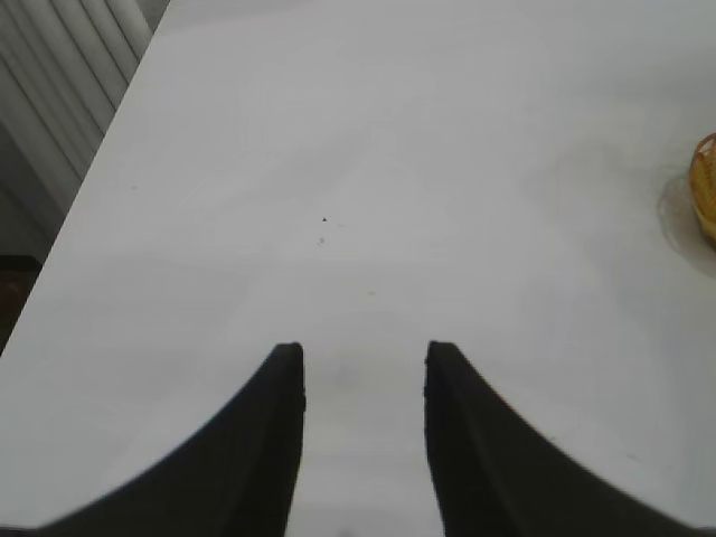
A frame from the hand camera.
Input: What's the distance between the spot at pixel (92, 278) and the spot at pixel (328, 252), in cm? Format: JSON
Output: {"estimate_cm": 17.8}
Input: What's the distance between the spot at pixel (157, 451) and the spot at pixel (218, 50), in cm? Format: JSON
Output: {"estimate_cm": 40.3}
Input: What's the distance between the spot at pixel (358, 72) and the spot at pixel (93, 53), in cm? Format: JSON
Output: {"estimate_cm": 38.4}
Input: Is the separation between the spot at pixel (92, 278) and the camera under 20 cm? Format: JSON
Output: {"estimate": false}
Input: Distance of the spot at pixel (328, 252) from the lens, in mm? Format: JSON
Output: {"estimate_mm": 442}
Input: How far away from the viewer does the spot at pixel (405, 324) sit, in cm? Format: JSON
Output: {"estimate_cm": 40.2}
